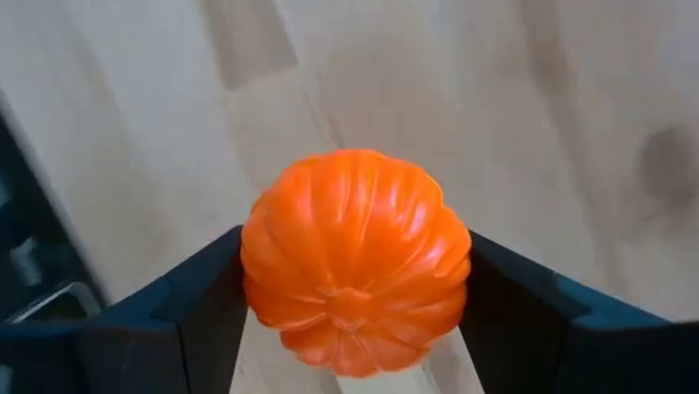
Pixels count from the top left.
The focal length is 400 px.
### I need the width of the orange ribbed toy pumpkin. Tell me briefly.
roughly 4.7 cm

